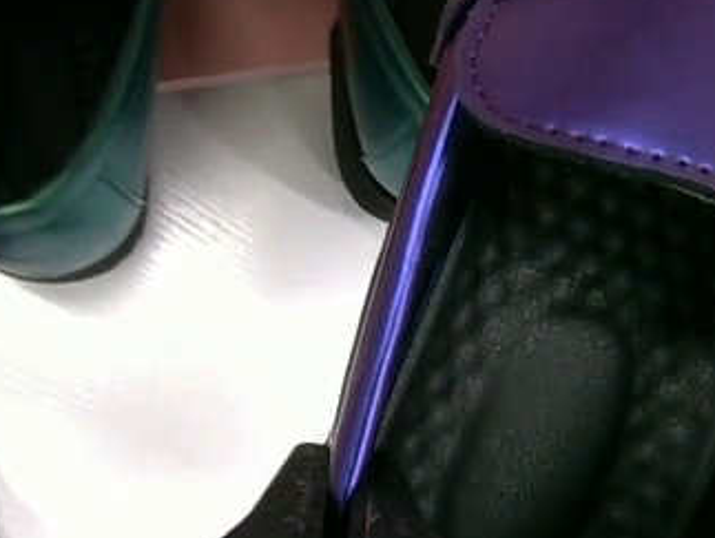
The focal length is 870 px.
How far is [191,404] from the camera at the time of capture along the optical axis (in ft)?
1.27

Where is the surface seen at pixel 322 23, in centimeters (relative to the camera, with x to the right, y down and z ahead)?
(-1.5, -10.4, 38.5)

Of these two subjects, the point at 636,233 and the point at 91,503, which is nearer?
the point at 636,233

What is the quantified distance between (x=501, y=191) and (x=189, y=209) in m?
0.26

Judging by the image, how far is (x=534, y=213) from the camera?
0.520 feet

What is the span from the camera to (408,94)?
0.958ft

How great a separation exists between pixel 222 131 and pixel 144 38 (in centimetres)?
11.6

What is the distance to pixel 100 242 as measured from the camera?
11.77 inches

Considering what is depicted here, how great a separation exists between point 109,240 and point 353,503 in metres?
0.21

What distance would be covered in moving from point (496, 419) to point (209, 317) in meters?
0.25

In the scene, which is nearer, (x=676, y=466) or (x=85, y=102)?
(x=676, y=466)

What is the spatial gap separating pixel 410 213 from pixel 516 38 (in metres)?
0.03

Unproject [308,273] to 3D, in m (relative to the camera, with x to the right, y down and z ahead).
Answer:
(-0.022, 0.003, 0.401)

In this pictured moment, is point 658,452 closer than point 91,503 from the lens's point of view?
Yes

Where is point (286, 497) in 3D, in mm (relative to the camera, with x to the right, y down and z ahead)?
(-9, 30, 113)

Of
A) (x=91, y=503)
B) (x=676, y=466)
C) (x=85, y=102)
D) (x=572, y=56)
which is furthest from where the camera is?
(x=91, y=503)

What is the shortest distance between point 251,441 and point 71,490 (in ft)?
0.27

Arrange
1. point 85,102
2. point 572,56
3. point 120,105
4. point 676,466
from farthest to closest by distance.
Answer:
point 85,102 > point 120,105 > point 676,466 > point 572,56

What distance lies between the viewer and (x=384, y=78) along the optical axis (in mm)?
299

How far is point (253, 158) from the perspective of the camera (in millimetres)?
399

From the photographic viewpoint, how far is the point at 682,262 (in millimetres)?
157

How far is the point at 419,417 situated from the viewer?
0.15 metres

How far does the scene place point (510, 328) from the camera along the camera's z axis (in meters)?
0.16
